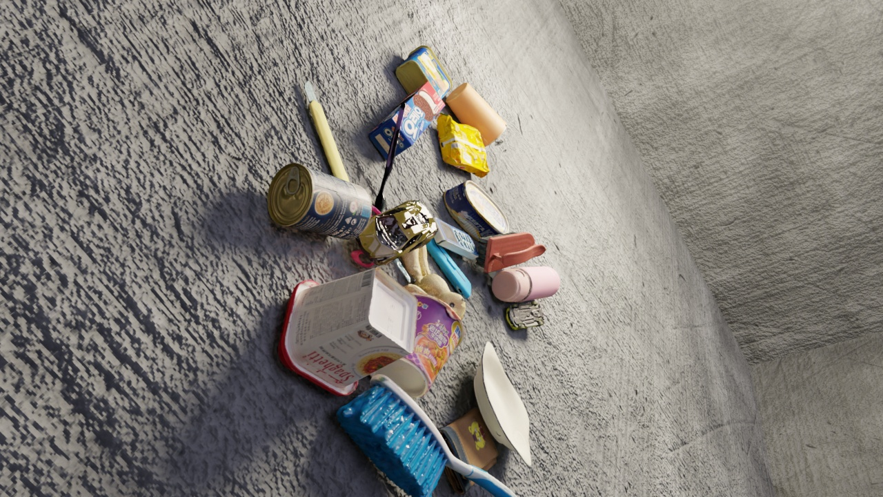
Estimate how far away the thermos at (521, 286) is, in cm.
122.3
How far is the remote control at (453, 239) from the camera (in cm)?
107.2
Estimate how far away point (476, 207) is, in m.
1.151
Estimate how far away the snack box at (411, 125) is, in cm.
108.0
